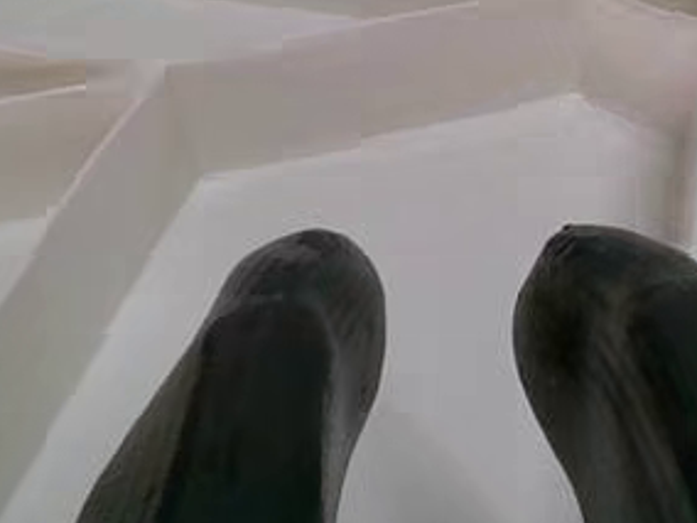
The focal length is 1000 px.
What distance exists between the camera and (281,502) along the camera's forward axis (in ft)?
0.207

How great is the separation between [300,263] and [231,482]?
29 mm

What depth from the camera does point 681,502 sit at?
6.3 cm

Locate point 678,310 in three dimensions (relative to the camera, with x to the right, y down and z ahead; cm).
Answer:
(2.4, 0.4, 7.3)

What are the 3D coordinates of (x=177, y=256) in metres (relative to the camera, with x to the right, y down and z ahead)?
(-0.033, -0.001, 0.191)

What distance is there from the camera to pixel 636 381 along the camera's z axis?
0.231ft

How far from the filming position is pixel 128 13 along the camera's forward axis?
0.242 meters

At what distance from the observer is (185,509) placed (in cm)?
6.3

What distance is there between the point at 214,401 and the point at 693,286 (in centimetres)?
3.7

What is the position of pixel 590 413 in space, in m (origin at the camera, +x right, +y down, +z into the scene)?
(0.019, 0.012, 0.078)

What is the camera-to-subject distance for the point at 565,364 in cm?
8.3

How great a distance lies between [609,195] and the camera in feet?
0.625

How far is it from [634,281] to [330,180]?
0.128m

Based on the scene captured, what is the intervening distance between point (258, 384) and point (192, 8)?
189 millimetres

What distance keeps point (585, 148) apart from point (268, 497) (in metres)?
0.152

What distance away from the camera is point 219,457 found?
6.5cm

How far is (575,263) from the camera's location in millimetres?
86
